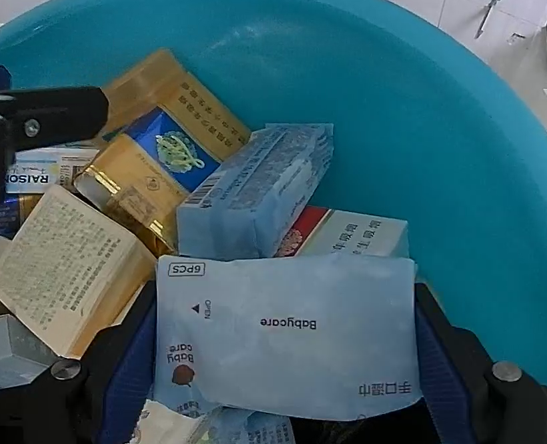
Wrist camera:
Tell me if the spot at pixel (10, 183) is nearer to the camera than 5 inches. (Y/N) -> N.
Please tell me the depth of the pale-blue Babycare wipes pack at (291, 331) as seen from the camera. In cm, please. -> 10.4
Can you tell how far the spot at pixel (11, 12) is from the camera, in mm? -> 642
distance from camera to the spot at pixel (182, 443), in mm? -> 139
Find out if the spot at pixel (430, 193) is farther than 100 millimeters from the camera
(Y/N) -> Y.
